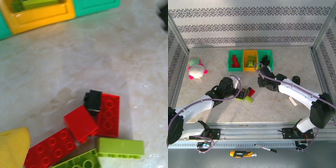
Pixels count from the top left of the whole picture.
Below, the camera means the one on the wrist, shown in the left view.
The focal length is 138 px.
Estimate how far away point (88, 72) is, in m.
0.259
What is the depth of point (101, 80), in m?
0.257
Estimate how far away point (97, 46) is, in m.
0.290
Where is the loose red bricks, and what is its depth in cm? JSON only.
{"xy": [108, 115], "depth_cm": 21.1}
